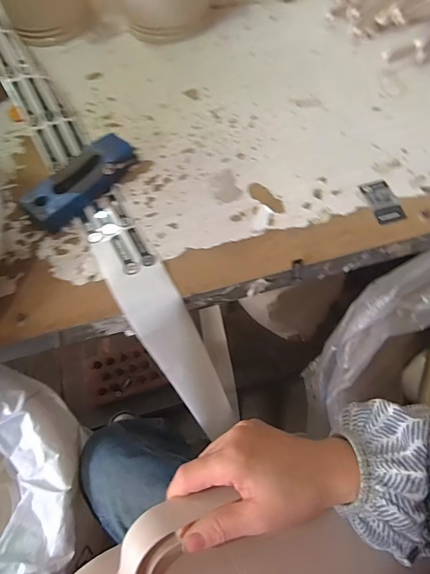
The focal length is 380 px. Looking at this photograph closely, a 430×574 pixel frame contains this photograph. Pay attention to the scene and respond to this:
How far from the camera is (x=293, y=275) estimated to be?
414mm

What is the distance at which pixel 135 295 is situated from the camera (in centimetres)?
38.5

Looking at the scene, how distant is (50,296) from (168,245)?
131mm

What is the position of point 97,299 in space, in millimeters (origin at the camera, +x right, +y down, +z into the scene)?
(-119, 13, 386)

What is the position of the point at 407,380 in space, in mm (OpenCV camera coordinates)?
(352, 170, 696)

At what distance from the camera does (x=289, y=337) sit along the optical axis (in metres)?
0.92

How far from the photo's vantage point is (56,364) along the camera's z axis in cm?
98.6

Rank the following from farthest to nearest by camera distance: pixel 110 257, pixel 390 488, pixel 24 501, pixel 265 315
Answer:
pixel 265 315 > pixel 24 501 > pixel 110 257 > pixel 390 488

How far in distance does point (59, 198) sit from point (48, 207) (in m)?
0.02

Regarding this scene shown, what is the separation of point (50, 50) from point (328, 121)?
43.6 centimetres

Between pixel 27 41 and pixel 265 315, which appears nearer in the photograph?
pixel 27 41

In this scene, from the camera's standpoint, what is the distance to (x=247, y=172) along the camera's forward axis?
447 mm

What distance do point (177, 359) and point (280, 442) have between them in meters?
0.18

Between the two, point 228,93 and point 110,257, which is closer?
point 110,257

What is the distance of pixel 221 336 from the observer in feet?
3.08

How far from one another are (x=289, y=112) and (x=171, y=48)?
0.22 m

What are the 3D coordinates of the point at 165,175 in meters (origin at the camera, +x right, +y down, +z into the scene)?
(-0.059, -0.133, 0.455)

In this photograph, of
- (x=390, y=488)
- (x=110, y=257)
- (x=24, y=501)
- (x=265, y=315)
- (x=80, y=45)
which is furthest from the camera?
(x=265, y=315)

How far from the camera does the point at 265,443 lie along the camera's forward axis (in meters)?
0.26

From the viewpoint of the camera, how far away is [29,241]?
421 millimetres

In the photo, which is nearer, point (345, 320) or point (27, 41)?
point (345, 320)

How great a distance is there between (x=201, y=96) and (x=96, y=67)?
0.17 metres

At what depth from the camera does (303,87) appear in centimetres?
52.0
